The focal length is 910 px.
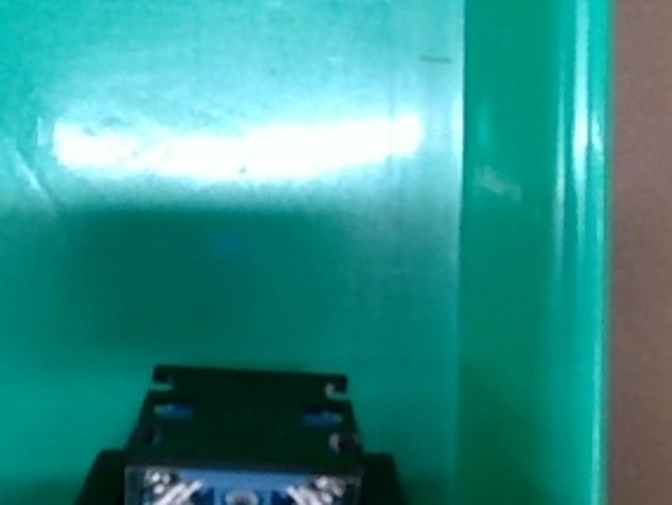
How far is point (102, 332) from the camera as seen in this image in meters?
0.175

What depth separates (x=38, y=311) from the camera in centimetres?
17.3

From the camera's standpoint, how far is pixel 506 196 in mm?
171

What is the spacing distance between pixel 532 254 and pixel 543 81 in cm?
3.2

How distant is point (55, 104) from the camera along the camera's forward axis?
0.171 metres

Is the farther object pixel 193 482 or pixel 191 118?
pixel 191 118

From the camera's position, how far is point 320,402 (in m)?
0.145

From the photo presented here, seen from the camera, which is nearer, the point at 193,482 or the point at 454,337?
the point at 193,482

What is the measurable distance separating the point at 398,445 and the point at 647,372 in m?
0.051

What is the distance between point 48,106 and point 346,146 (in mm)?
58

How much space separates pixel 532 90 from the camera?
0.166 metres

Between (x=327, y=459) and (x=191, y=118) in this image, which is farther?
(x=191, y=118)

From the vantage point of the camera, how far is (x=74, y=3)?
0.559 ft

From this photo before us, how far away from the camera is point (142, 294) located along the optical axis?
17.5 cm

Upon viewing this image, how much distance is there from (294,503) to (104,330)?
0.213ft

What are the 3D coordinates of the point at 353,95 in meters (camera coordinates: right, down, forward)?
(0.003, -0.031, 0.176)

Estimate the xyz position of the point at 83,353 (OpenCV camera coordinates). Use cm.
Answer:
(-4.8, 1.9, 17.4)

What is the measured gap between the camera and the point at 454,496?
180 mm

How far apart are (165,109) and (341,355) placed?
0.192 feet

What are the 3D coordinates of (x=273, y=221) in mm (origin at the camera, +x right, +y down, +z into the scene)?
(-12, -6, 176)

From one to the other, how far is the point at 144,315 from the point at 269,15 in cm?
6.3
